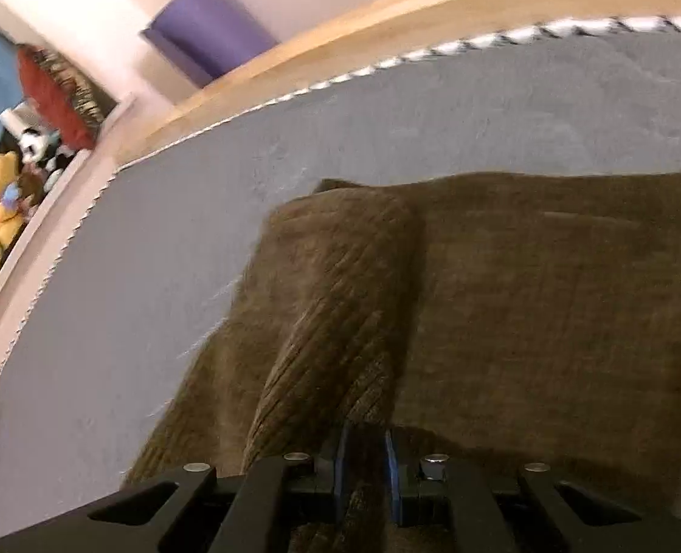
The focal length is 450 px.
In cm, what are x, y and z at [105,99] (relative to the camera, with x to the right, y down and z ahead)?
(-66.7, -52.0, 110.5)

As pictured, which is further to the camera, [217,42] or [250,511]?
[217,42]

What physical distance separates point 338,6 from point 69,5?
2.724 feet

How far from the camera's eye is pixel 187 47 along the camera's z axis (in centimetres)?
89.0

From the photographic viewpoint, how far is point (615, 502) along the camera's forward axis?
0.064 metres

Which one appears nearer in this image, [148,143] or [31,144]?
[148,143]

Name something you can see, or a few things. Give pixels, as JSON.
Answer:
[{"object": "brown corduroy pants", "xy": [540, 312]}]

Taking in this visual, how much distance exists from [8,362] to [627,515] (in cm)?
127.9

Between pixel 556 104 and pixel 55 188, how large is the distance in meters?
1.258

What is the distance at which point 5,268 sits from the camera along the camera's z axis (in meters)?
1.002

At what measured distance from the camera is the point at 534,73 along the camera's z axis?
0.228m

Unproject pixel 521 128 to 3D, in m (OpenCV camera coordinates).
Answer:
(0.088, -0.076, 0.206)

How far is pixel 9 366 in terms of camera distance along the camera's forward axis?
91.1cm

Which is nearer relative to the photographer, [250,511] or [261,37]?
[250,511]

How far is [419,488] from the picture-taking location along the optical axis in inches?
3.33

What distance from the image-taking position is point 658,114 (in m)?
0.157

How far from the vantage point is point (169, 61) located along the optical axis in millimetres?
933

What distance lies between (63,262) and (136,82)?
57.2 centimetres
